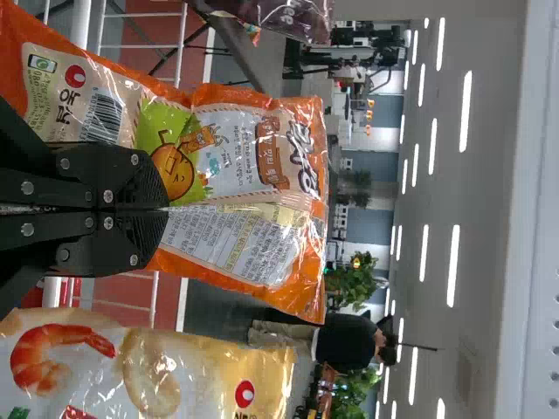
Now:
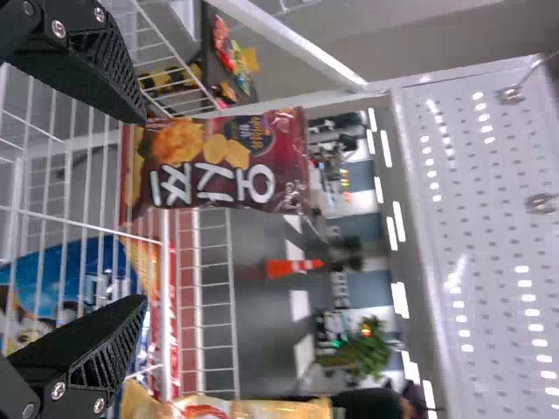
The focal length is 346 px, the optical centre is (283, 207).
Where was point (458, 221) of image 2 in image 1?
out of view
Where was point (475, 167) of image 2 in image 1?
out of view
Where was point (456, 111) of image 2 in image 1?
out of view
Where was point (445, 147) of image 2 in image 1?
out of view
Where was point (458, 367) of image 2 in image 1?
[530, 351]
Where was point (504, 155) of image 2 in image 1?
out of view
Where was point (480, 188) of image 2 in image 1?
out of view
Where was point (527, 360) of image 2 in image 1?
out of view
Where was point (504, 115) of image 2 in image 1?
out of view
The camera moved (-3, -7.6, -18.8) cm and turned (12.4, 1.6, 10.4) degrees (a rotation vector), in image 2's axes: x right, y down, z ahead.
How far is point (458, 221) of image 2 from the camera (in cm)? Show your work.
In image 1: out of view, so can't triangulate
Depth ~ 42.1 cm
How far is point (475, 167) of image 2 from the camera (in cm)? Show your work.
In image 1: out of view, so can't triangulate
Depth ~ 43.2 cm
